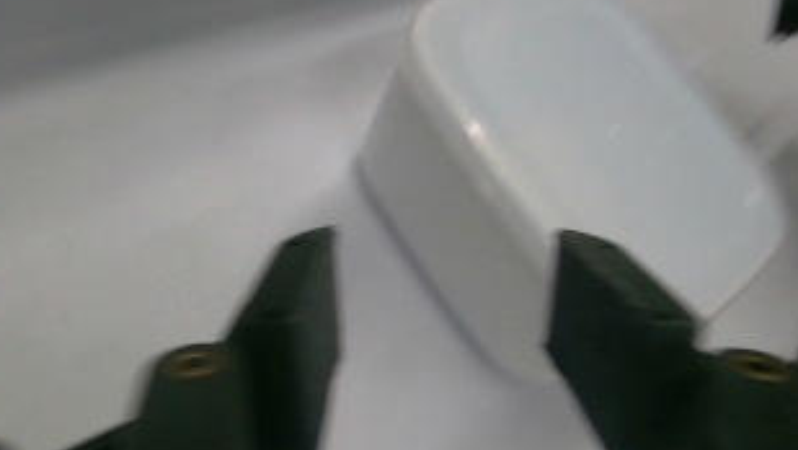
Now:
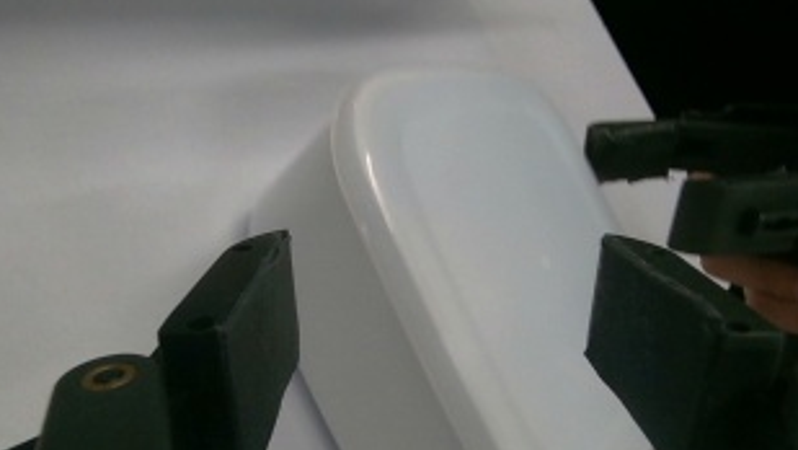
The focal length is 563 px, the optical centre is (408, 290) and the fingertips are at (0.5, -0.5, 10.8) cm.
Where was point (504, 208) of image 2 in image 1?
[573, 86]
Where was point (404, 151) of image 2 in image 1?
[466, 60]
